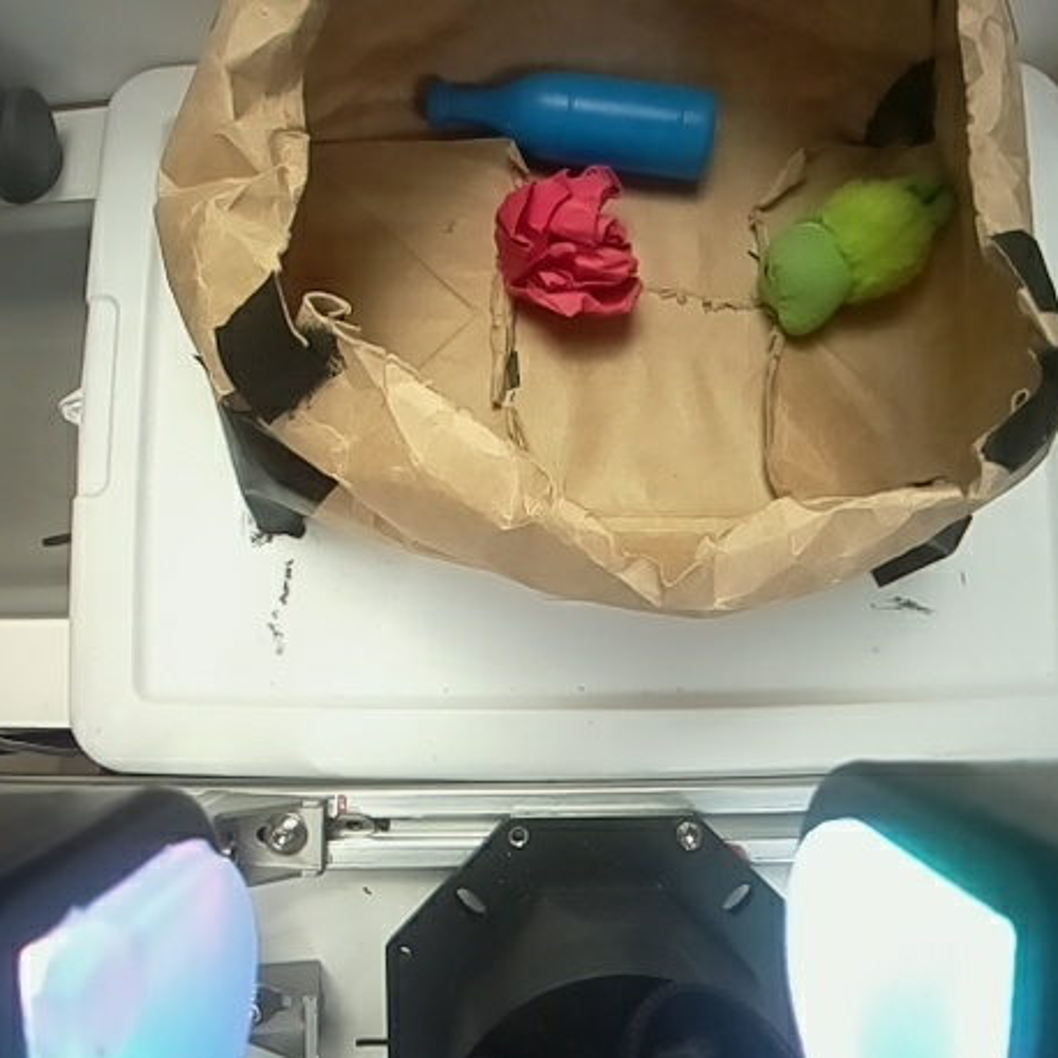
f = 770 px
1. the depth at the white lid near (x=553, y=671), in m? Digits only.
0.283
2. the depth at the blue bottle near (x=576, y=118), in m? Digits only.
0.281
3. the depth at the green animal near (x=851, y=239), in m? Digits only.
0.267
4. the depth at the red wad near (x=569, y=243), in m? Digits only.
0.263
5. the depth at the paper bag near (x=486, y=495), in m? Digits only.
0.173
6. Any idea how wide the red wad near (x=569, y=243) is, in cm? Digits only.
4.9
